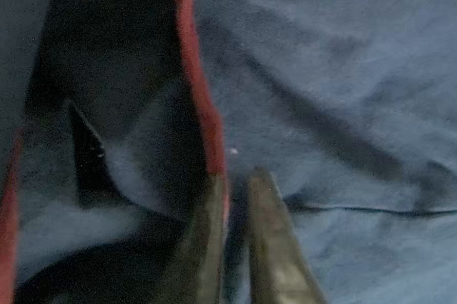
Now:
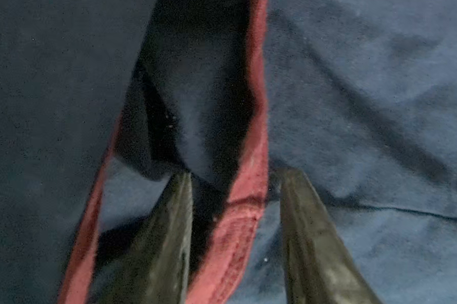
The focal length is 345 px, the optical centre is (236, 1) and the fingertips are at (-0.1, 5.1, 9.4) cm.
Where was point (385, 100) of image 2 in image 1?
[331, 101]
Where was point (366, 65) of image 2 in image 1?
[308, 69]
